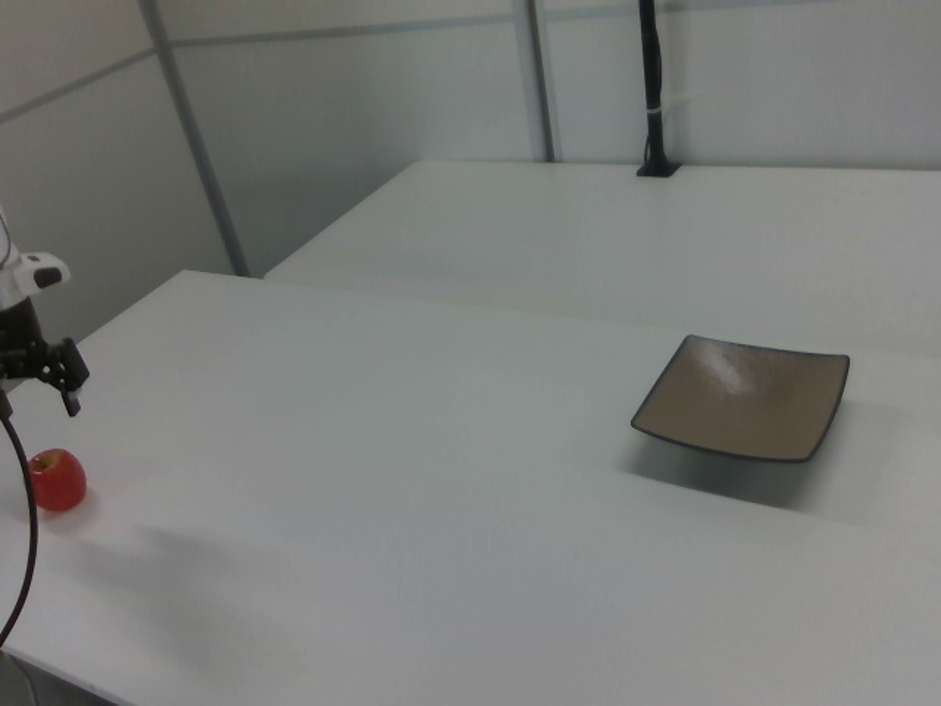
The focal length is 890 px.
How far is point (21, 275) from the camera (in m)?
1.056
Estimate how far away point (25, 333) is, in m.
1.084
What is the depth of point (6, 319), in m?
1.062
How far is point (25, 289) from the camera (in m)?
1.064
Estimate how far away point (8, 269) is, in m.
1.042
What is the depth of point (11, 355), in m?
1.107
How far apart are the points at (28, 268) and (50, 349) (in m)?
0.107
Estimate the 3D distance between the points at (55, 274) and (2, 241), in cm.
10.9
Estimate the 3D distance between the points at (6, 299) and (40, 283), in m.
0.045
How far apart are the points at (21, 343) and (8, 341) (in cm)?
1.5
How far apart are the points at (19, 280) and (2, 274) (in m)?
0.022
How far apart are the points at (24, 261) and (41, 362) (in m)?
0.128
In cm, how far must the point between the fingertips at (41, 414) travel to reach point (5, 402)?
4.8
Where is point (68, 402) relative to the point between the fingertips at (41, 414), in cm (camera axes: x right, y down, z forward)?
4.5, -1.7, -2.4
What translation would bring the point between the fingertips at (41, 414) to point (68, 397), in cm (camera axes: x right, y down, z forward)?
4.5, -2.2, -2.3
